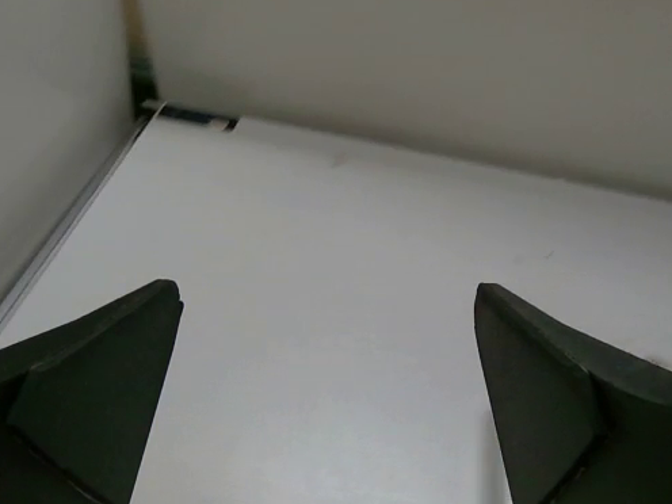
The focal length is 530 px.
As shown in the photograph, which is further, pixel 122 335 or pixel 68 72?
pixel 68 72

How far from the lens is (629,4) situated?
22.24 inches

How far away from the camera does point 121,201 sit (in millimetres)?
625

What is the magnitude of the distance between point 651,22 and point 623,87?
0.08 meters

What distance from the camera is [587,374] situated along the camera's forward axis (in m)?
0.08

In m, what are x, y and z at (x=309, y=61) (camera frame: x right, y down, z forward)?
(-0.035, -0.250, 0.691)

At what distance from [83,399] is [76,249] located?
530 mm

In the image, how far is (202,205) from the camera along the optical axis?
0.64 meters

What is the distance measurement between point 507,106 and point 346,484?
1.642 feet

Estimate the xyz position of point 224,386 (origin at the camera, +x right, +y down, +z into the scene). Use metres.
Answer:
(-0.102, 0.123, 0.491)

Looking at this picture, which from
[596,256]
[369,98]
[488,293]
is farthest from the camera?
[369,98]

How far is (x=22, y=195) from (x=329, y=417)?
15.91 inches

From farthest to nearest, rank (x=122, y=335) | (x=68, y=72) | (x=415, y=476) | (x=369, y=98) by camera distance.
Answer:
1. (x=369, y=98)
2. (x=68, y=72)
3. (x=415, y=476)
4. (x=122, y=335)

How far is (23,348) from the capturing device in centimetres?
9.6

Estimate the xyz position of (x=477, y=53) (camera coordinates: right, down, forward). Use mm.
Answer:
(173, -243, 638)

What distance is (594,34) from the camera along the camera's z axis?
0.60 m

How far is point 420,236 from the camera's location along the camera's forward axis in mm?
636

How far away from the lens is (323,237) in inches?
24.37

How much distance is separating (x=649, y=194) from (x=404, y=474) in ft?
1.82

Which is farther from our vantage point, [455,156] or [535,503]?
[455,156]

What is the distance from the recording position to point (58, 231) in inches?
24.74

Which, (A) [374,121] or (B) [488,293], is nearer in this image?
(B) [488,293]

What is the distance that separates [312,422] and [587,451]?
42.0cm
